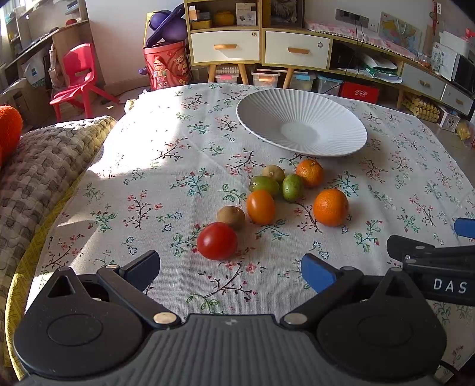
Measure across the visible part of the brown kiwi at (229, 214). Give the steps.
Real size ≈ 2.9 cm
Opposite edges: (219, 209), (244, 223)
Size in the image = √((244 - 219)² + (223 - 209)²) = 29 px
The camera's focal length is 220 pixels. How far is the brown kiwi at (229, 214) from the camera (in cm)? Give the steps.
Depth = focal length × real size / size in the image = 220 × 2.9 / 29 = 22.0 cm
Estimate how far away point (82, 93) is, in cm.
91.9
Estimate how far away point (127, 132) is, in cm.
35.9
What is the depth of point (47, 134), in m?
0.29
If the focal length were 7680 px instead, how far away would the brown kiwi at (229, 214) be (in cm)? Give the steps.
Depth = focal length × real size / size in the image = 7680 × 2.9 / 29 = 768.0 cm
